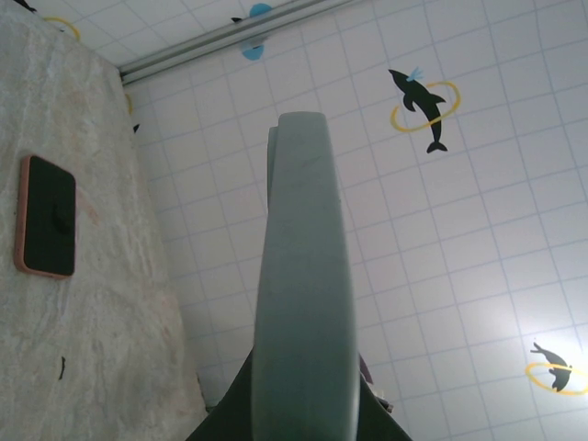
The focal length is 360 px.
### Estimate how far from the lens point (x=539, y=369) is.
Looks like 0.676 meters.

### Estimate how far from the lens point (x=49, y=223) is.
Looks like 0.430 meters.

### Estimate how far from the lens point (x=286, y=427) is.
Looks like 0.052 meters.

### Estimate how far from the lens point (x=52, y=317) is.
Looks like 0.413 meters.

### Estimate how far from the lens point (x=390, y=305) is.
Looks like 0.711 meters.

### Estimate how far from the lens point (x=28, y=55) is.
Looks like 0.487 meters.

